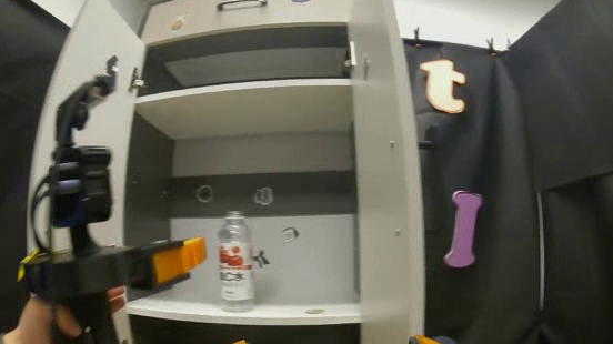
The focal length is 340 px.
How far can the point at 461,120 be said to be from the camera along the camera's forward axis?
1.18 m

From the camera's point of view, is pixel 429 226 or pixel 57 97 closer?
pixel 57 97

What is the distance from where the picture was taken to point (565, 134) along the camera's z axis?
0.93 metres

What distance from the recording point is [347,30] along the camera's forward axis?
0.68m

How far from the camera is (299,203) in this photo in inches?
34.52

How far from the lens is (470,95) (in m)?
1.20

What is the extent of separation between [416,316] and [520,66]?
137.7cm

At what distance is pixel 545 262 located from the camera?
0.99 metres

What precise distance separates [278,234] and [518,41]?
4.442ft

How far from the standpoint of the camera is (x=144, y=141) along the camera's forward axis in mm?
760

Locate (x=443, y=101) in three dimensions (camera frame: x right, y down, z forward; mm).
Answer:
(519, -330, 1199)

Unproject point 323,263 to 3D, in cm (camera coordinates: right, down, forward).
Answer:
(4.4, 26.4, 83.5)

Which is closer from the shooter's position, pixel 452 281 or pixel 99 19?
pixel 99 19

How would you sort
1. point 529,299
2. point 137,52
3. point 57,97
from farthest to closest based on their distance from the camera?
point 529,299
point 137,52
point 57,97

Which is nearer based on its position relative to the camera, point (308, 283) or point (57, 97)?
point (57, 97)

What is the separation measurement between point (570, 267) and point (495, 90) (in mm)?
855

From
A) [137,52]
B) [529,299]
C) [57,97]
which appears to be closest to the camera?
[57,97]

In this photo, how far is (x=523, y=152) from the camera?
3.689ft

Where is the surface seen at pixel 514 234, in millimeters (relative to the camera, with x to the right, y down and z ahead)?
(782, 233, 1062)

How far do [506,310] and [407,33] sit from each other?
53.42 inches

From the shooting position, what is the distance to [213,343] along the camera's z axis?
758 mm

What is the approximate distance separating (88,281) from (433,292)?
113.3 centimetres

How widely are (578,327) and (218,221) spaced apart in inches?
50.56
